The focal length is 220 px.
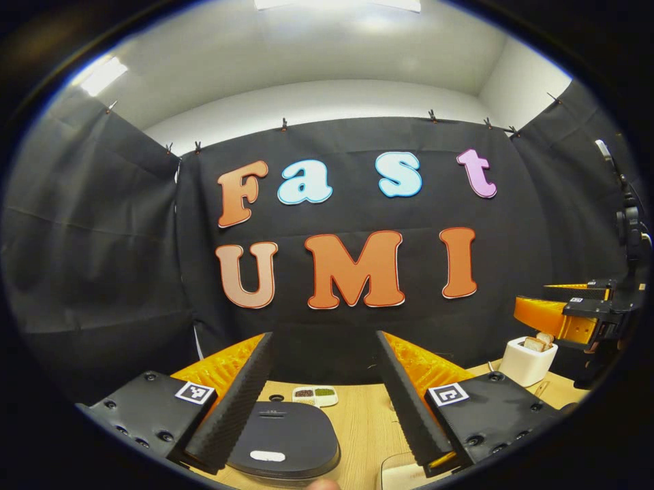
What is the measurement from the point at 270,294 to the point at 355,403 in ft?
1.81

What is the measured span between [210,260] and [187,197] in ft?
1.28

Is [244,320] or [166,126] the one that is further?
[166,126]

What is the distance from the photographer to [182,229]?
900mm

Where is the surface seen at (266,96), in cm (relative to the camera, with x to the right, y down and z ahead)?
(-38.7, -109.7, 105.5)

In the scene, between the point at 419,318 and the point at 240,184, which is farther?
the point at 240,184

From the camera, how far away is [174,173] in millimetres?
926

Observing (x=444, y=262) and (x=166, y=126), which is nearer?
(x=444, y=262)

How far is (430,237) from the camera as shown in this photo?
0.71m

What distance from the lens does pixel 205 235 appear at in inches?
35.42

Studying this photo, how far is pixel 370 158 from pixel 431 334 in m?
0.79

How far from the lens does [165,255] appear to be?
0.83m

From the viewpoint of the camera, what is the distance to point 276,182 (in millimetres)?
831

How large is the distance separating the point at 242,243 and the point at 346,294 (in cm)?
46.7

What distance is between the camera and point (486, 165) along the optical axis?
2.255 ft

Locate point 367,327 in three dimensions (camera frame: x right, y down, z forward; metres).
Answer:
(0.147, 0.335, 0.724)

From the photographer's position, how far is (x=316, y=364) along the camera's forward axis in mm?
739
